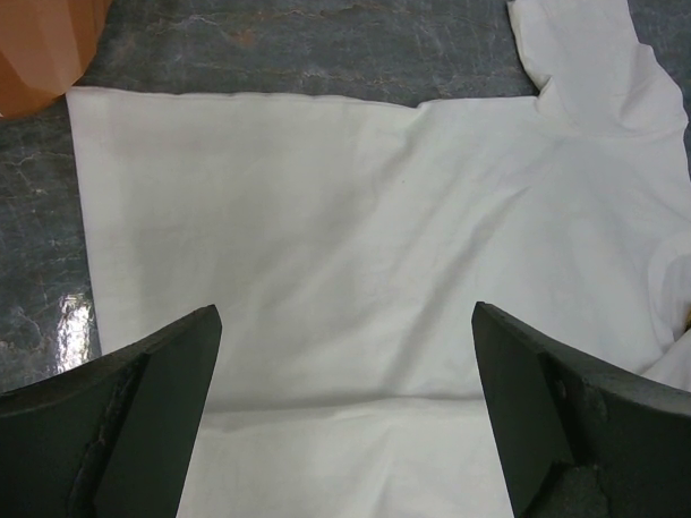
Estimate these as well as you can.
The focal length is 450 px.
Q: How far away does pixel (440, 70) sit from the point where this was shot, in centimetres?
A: approx. 38.0 cm
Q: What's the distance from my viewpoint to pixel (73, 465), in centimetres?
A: approx. 7.1 cm
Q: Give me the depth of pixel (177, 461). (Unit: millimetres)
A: approx. 113 mm
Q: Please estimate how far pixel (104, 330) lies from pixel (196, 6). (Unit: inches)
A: approx. 8.6 in
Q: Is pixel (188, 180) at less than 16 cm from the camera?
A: nope
